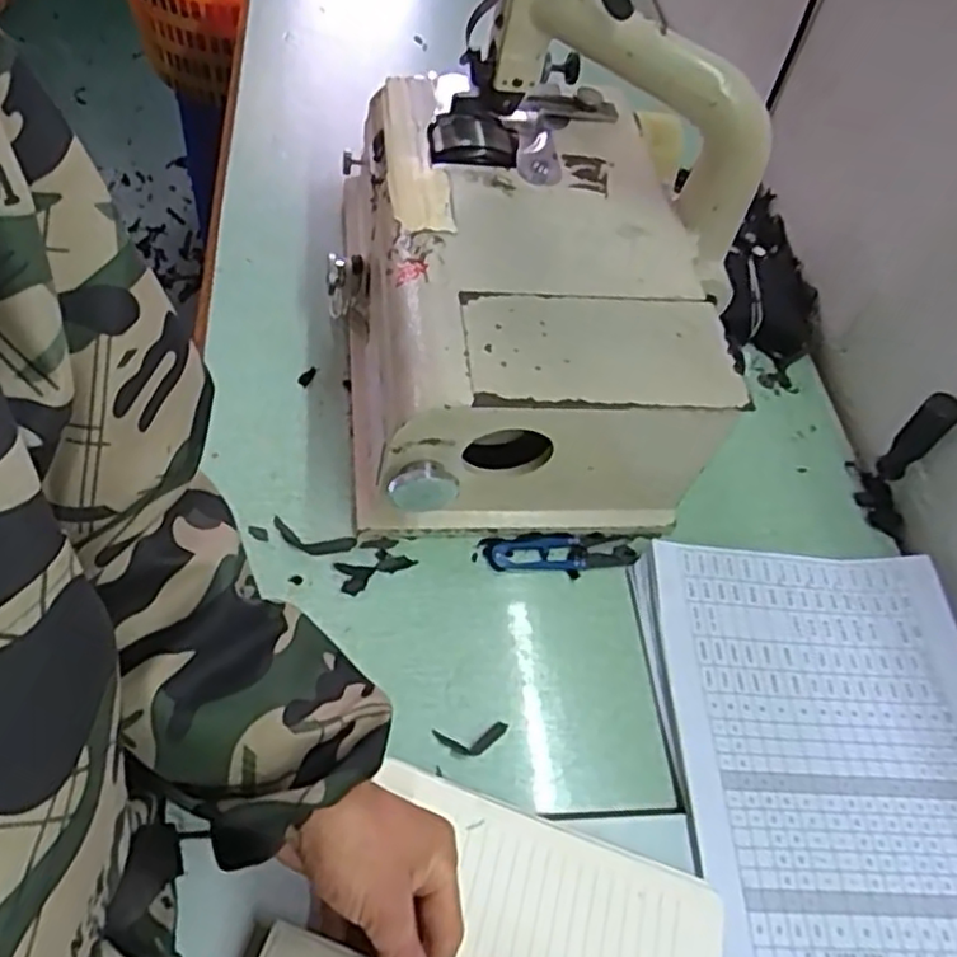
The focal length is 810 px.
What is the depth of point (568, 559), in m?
0.571
